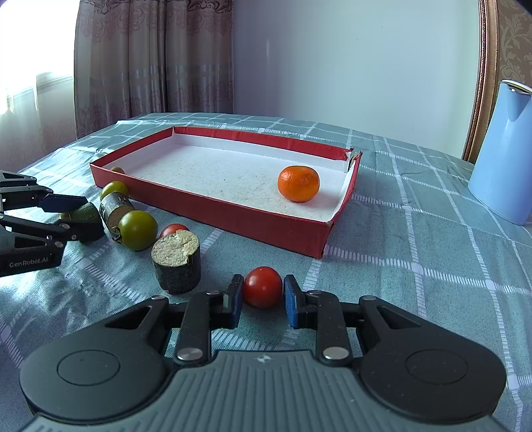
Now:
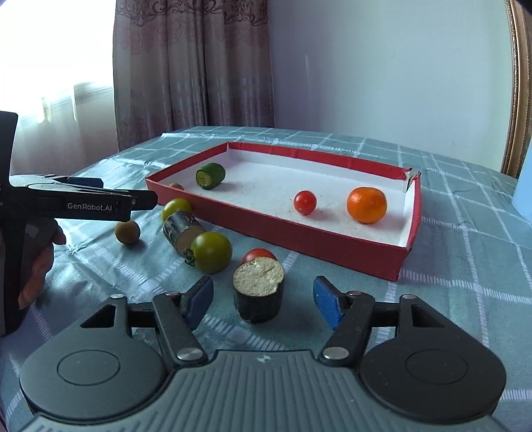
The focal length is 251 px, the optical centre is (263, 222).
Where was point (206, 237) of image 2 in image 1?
[133, 215]
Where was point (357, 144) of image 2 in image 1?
[306, 127]
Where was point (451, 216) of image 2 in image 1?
[394, 196]
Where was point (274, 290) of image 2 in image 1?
[185, 261]
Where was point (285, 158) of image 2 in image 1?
[226, 141]
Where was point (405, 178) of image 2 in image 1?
[345, 158]
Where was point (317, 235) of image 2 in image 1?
[235, 211]
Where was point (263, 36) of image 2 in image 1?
[226, 23]
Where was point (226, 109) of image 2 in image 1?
[184, 95]
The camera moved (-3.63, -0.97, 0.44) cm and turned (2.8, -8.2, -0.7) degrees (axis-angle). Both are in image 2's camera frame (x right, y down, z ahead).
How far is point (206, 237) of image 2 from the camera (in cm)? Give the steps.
Same point in image 1: (133, 215)
Lens distortion: too large to triangulate
Depth by eye ≈ 19.9 cm
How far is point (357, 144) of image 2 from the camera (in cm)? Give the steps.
Same point in image 1: (306, 127)
Lens distortion: too large to triangulate
Depth by eye ≈ 53.9 cm
